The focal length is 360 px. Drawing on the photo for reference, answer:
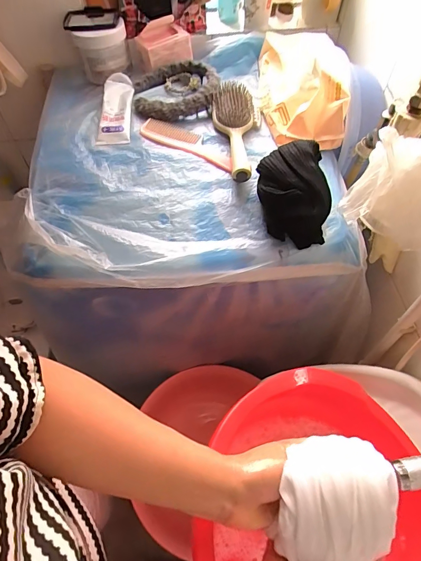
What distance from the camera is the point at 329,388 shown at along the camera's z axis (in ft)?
1.64

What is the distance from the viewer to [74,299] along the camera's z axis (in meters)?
0.59

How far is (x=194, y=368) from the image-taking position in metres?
0.84

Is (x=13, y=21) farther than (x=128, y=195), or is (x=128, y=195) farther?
(x=13, y=21)

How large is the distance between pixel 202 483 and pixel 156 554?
0.94 m

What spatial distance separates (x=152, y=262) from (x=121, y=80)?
39.7cm

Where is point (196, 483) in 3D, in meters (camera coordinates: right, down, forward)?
(-0.012, 0.179, 0.316)

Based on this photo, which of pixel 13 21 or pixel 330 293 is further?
pixel 13 21

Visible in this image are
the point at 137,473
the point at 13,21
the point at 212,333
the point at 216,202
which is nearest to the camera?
the point at 137,473

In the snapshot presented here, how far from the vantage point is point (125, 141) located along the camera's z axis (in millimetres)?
609

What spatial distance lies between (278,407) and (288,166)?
34.6 centimetres

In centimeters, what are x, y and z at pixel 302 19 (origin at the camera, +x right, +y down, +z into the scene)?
(20.2, -57.4, 78.7)

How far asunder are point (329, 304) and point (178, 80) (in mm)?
514

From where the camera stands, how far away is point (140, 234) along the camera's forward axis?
1.781 feet

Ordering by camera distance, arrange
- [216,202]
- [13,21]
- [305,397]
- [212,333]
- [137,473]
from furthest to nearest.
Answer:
[13,21] > [212,333] > [216,202] > [305,397] > [137,473]

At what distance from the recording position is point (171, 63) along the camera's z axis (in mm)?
706

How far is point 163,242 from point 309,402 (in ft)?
1.04

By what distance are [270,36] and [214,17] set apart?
164 millimetres

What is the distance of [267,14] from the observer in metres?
0.73

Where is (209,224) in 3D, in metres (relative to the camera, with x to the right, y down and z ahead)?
(-0.002, -0.086, 0.550)

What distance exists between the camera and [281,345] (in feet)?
2.51

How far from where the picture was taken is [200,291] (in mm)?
566
